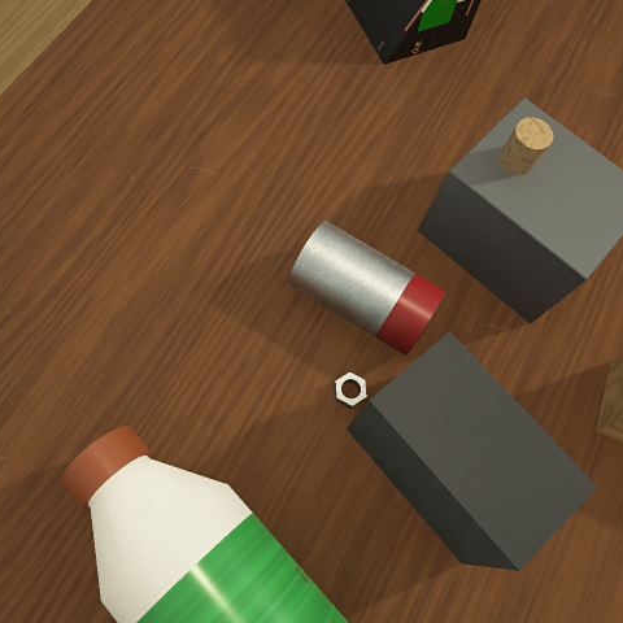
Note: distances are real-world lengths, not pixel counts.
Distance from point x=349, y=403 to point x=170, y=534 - 97 mm
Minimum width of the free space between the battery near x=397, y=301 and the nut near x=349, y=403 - 18 mm
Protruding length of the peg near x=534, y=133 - 18 mm
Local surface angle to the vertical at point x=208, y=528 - 60°
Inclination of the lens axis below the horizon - 69°
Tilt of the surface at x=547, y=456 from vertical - 90°
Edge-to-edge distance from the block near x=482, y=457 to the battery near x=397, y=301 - 6 mm
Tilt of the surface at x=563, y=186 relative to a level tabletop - 0°
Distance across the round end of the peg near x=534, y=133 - 15 mm
